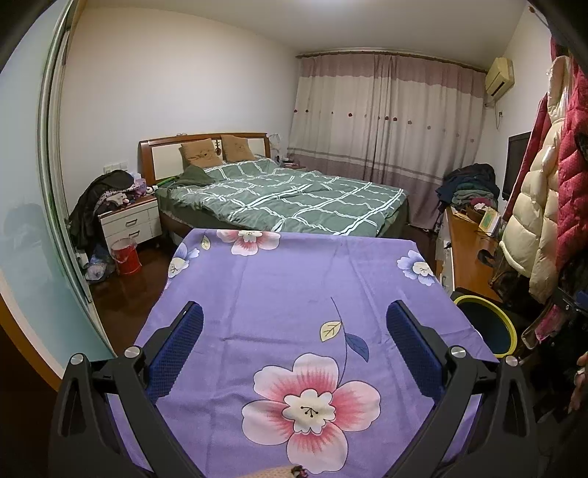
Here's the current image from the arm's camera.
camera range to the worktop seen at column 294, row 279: 0.46 metres
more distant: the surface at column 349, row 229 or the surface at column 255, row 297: the surface at column 349, row 229
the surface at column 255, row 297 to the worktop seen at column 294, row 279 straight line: 0.09 metres
